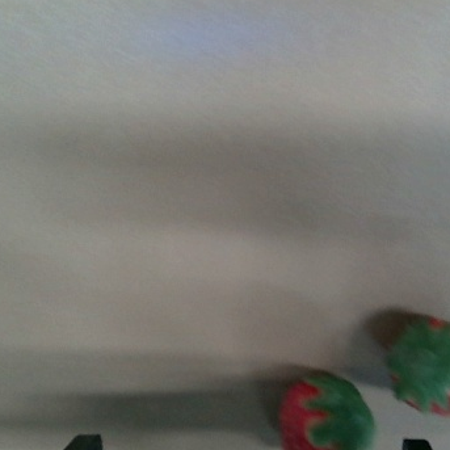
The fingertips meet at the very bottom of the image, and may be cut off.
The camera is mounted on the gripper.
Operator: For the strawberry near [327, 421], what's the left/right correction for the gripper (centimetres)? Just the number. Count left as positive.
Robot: -2.2
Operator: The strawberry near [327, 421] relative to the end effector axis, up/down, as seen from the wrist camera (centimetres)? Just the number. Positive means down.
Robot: -1.1
